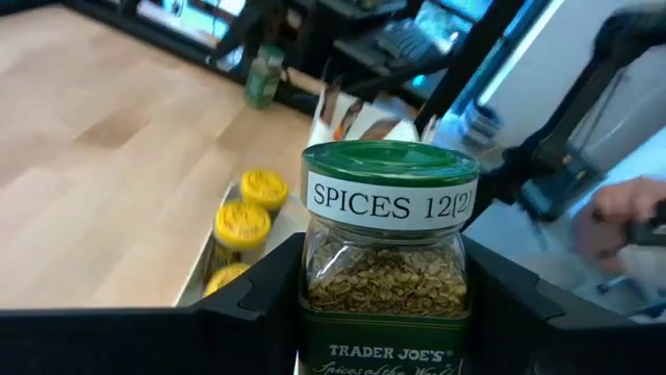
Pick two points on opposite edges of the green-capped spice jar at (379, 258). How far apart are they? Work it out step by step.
Physical size ≈ 4.0 cm
Opposite edges: (301, 255), (465, 262)
Apparent size = √((465 − 301)² + (262 − 255)²) = 164 px
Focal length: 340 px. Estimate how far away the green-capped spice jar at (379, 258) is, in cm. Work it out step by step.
Distance = focal length × physical size / apparent size = 340 × 4.0 / 164 = 8.3 cm
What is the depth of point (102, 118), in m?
0.47
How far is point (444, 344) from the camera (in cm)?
7.7
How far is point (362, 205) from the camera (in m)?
0.07
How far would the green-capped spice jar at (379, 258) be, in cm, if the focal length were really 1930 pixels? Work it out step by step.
Distance = focal length × physical size / apparent size = 1930 × 4.0 / 164 = 47.1 cm
